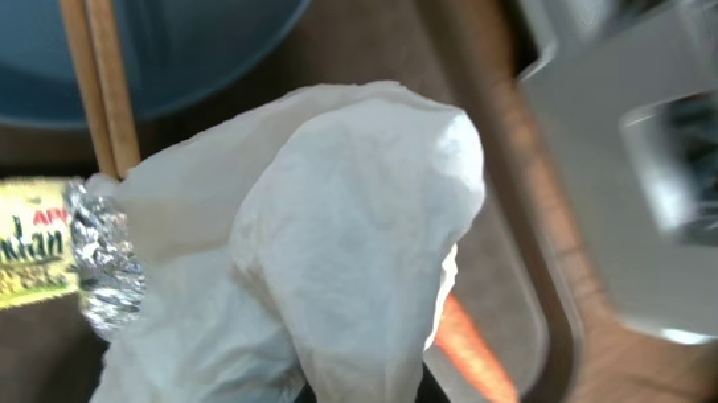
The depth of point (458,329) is 20.4 cm.
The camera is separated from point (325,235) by 9.6 cm.
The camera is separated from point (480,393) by 23.1 cm.
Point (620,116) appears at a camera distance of 18.5 cm.
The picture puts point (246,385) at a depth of 11.1 cm.
